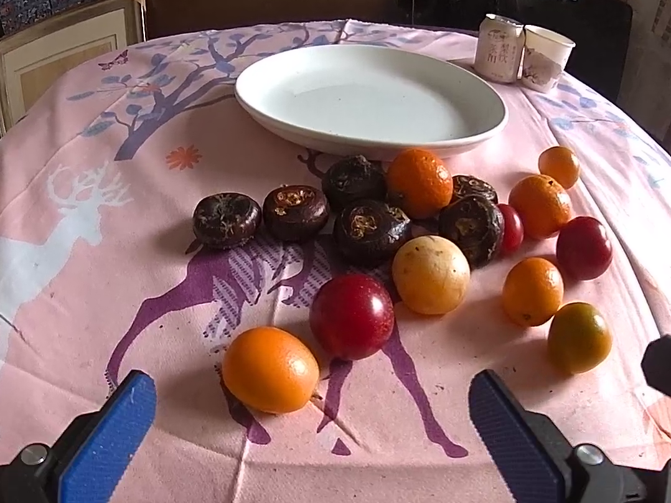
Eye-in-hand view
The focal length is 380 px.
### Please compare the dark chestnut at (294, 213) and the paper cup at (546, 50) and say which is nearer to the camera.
The dark chestnut

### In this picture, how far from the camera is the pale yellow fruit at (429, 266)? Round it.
~18 cm

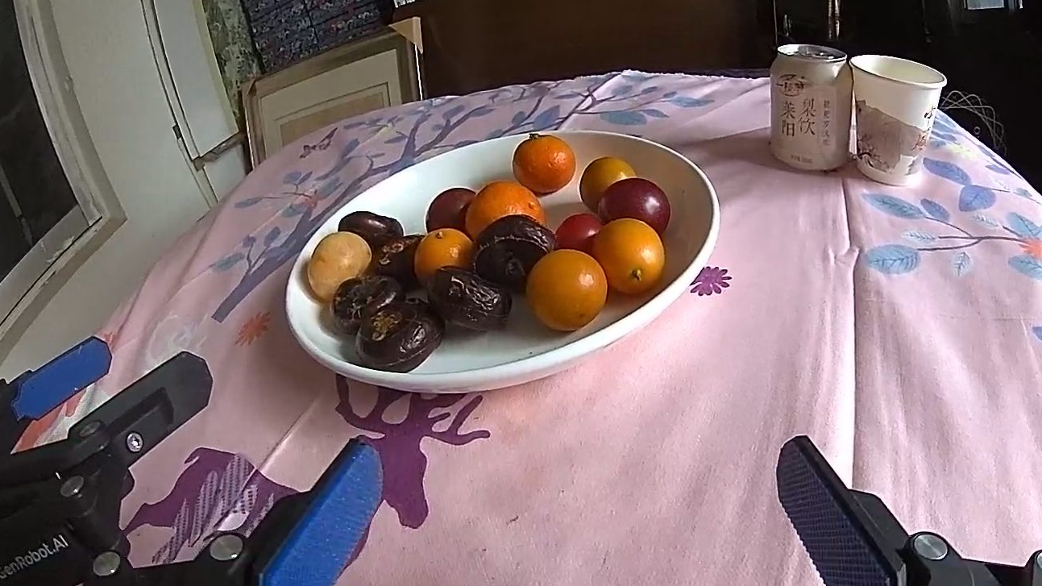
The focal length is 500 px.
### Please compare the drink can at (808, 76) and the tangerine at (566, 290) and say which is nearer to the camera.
The tangerine

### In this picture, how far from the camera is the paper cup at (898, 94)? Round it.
~26 cm

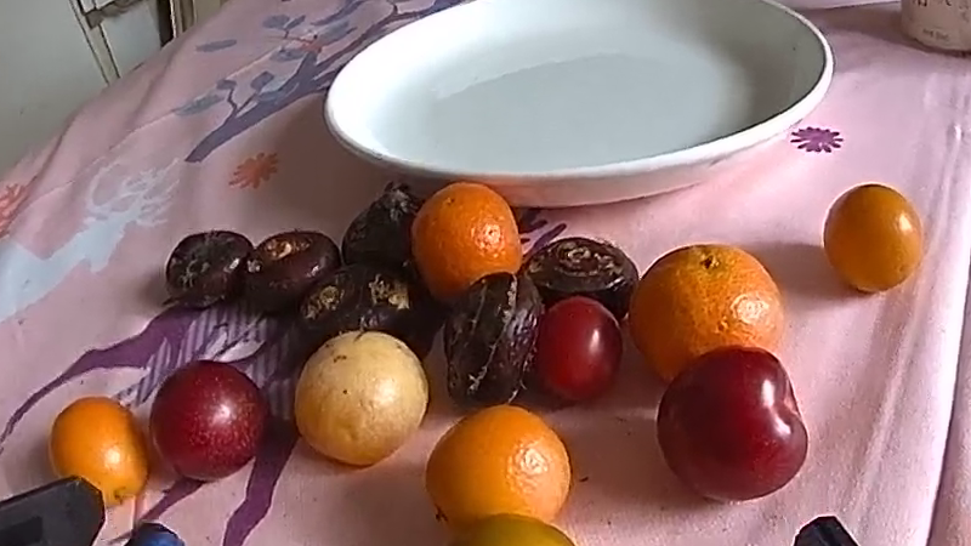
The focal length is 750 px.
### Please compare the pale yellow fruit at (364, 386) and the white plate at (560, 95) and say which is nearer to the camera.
The pale yellow fruit

